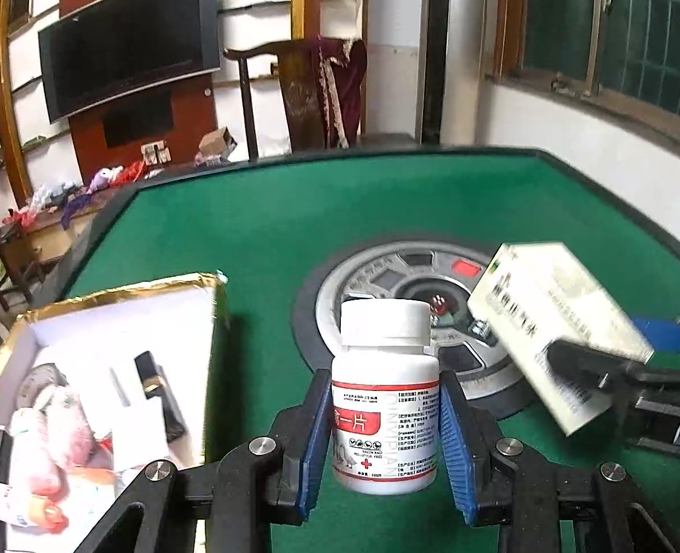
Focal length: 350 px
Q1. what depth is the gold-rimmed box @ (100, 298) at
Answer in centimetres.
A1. That's 25.2 centimetres.

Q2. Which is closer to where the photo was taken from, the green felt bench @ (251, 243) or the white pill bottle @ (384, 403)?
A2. The white pill bottle is nearer the lens.

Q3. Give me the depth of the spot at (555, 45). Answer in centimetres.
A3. Its depth is about 128.2 centimetres.

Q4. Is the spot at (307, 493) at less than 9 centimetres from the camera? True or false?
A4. true

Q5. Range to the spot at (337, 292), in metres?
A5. Somewhere near 0.299 metres.

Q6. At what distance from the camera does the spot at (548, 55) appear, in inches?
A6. The camera is 53.2 inches from the spot at (548, 55).

